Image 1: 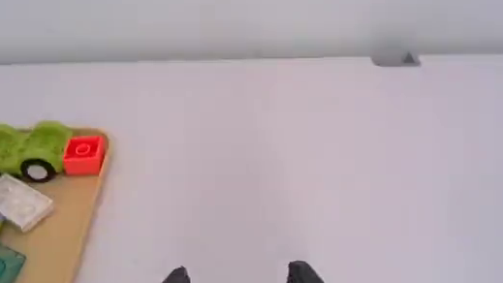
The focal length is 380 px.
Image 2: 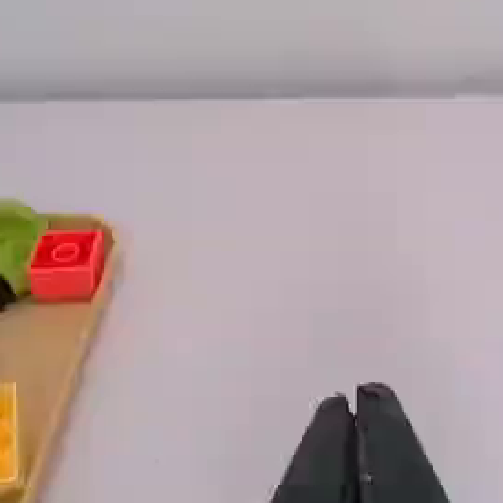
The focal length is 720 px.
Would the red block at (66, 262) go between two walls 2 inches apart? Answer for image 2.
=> Yes
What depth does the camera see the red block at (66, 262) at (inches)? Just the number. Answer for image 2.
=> 14.3
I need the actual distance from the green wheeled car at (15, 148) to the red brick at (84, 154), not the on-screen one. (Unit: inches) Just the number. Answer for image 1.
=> 2.6
